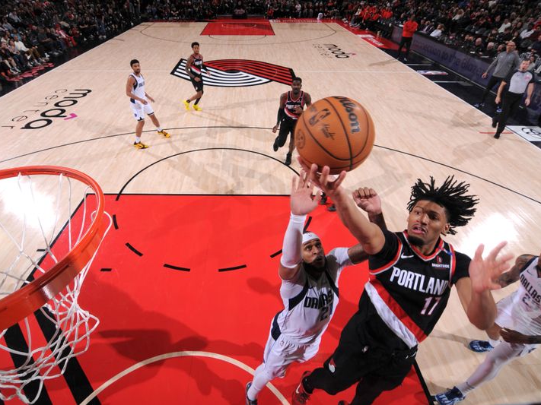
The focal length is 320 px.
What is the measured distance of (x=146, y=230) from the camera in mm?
4694

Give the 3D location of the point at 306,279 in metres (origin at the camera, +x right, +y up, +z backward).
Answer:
(0.25, -0.54, -2.29)

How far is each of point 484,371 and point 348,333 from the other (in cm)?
134

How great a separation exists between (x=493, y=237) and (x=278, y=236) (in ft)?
10.6

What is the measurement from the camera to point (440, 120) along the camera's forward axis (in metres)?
8.60

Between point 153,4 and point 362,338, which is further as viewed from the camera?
point 153,4

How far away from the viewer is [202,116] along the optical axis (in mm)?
8259

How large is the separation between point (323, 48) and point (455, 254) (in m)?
15.2

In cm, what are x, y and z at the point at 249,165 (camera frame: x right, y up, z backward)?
(-42, 73, -634)

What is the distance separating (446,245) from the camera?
7.16 ft

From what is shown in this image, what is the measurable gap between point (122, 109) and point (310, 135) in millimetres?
7974

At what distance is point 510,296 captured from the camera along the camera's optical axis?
9.73 ft

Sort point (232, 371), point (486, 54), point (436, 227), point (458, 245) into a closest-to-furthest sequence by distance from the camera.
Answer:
point (436, 227) < point (232, 371) < point (458, 245) < point (486, 54)

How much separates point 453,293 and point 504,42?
1235cm

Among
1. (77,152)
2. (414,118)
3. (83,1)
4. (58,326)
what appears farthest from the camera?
(83,1)

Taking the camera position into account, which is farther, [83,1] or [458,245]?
[83,1]

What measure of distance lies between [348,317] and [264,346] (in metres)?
1.00

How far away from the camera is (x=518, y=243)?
485 centimetres

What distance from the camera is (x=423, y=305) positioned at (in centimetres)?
214

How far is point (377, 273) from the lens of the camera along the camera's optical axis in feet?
7.19

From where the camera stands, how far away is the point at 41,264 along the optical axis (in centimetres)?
410

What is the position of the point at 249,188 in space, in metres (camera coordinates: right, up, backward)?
(-0.38, 0.24, -5.69)

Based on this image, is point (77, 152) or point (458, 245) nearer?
point (458, 245)
